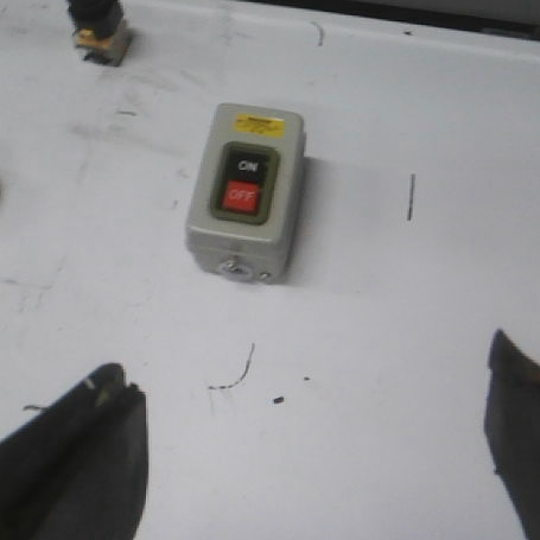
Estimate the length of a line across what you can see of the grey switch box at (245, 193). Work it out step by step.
Physical size ≈ 10.5 cm
Edge pixels: (230, 278), (262, 108)
Size in the image = √((262 - 230)² + (278 - 108)²) = 173 px
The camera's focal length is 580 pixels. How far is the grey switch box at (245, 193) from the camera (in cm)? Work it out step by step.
Depth = focal length × physical size / size in the image = 580 × 10.5 / 173 = 35.2 cm
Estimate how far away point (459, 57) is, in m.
0.457
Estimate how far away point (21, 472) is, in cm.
7.6
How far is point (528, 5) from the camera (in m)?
0.452
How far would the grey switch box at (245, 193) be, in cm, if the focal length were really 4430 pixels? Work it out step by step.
Depth = focal length × physical size / size in the image = 4430 × 10.5 / 173 = 268.9 cm
